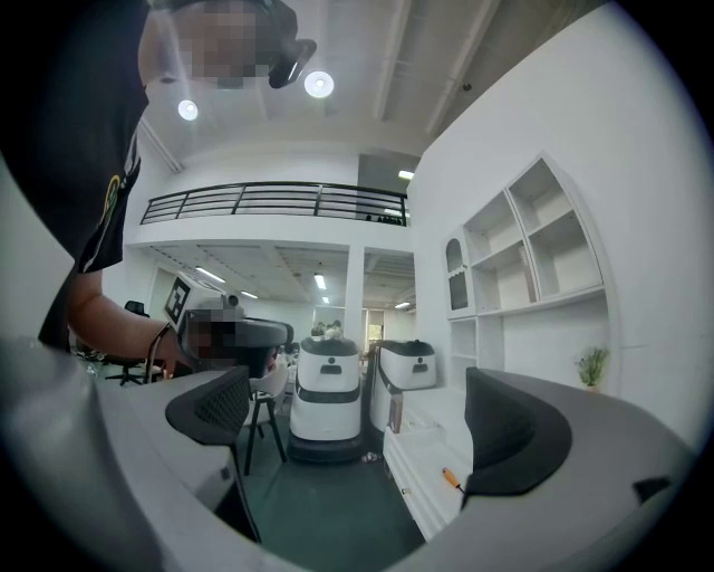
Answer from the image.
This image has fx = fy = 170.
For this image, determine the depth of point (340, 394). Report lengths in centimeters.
120.0
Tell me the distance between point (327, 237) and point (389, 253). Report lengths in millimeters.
944
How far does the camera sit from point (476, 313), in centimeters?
88.2
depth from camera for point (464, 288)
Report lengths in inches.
39.4
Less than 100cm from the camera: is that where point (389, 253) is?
no
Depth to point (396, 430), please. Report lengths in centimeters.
94.0
